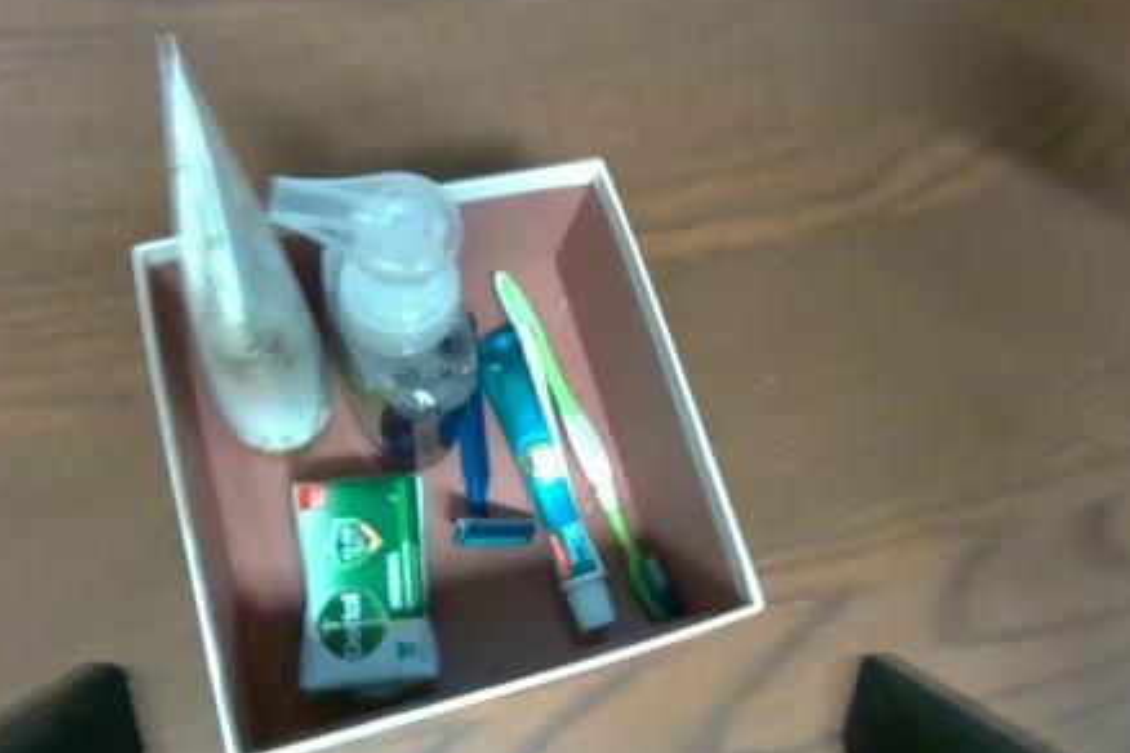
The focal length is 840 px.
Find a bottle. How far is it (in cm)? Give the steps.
Location: (254, 331)
Endpoints: (179, 262), (268, 227)
Span in the image = √((268 − 179)² + (262 − 227)²) = 96 px
True span ≈ 2.7 cm
Distance from the camera = focal length × true span ÷ span in the image = 840 × 2.7 ÷ 96 = 23.6 cm
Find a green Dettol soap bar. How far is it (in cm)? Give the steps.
Location: (370, 638)
Endpoints: (360, 480), (371, 691)
Span in the image = √((371 − 360)² + (691 − 480)²) = 211 px
True span ≈ 8.6 cm
Distance from the camera = focal length × true span ÷ span in the image = 840 × 8.6 ÷ 211 = 34.2 cm
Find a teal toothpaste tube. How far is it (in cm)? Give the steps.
Location: (512, 380)
Endpoints: (497, 333), (595, 629)
Span in the image = √((595 − 497)² + (629 − 333)²) = 312 px
True span ≈ 14.2 cm
Distance from the camera = focal length × true span ÷ span in the image = 840 × 14.2 ÷ 312 = 38.2 cm
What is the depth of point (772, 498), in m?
0.41
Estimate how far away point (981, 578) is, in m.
0.41
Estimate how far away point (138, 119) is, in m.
0.43
